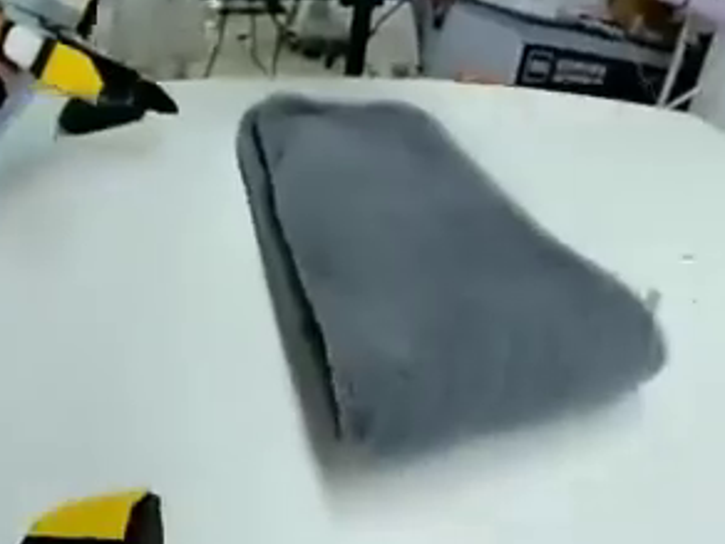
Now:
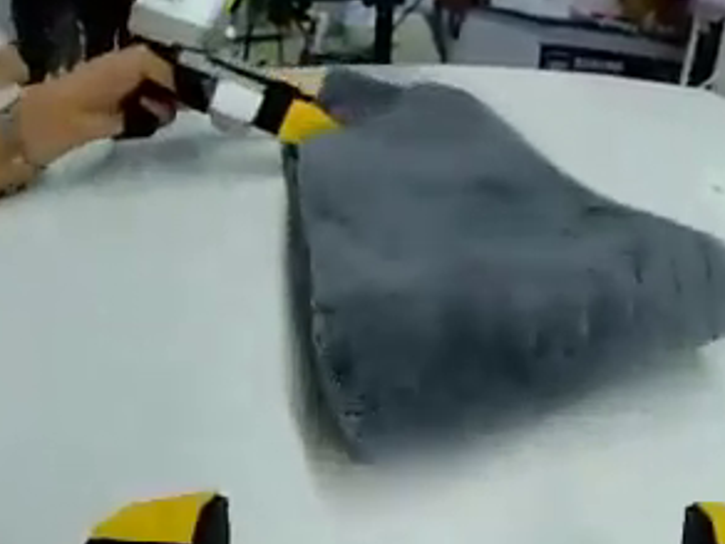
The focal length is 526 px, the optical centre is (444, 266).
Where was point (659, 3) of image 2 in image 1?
[648, 9]
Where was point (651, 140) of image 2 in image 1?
[621, 183]
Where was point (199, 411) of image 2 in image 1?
hidden
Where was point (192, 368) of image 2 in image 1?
[121, 476]
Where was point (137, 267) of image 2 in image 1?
[71, 341]
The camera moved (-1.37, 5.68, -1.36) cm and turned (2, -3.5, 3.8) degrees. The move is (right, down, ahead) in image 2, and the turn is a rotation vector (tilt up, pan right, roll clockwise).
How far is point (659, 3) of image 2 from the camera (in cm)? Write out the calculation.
In image 1: (648, 9)
Lens distortion: too large to triangulate
Depth ≈ 239.6 cm
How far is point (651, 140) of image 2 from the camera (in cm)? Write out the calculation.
In image 1: (621, 183)
Lens distortion: too large to triangulate
Depth ≈ 54.0 cm
